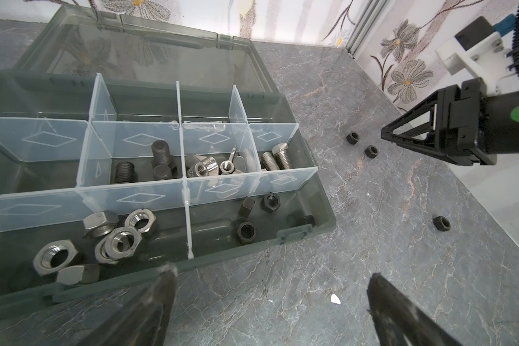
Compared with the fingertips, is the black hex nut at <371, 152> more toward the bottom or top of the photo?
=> The black hex nut at <371, 152> is closer to the top edge than the fingertips.
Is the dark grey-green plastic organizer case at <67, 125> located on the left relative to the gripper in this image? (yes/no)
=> Yes
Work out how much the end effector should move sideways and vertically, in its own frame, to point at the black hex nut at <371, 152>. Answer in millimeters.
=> The alignment correction needed for the black hex nut at <371, 152> in the end effector's frame is 189 millimeters right and 43 millimeters down.
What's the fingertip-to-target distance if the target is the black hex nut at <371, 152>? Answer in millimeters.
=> It's 331 millimeters.
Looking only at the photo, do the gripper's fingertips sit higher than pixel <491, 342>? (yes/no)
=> Yes.
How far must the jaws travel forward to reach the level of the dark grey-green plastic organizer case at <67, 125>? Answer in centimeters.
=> The dark grey-green plastic organizer case at <67, 125>: 10.5 centimeters.
